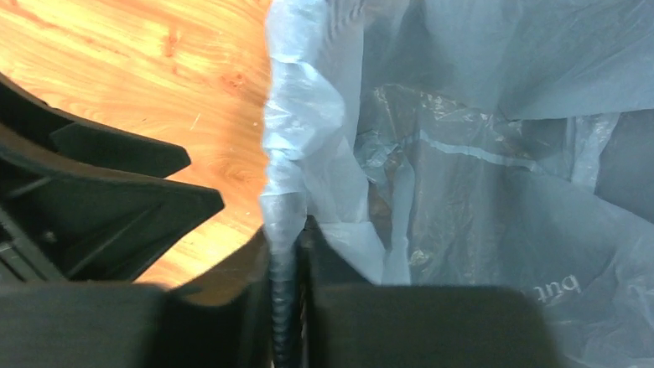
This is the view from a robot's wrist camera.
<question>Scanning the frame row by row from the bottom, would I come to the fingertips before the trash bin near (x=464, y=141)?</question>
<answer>yes</answer>
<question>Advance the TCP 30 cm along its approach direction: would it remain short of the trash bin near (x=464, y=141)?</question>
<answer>no</answer>
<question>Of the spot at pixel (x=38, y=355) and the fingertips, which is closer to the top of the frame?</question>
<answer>the fingertips</answer>
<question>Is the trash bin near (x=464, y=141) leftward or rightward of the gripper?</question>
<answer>right</answer>
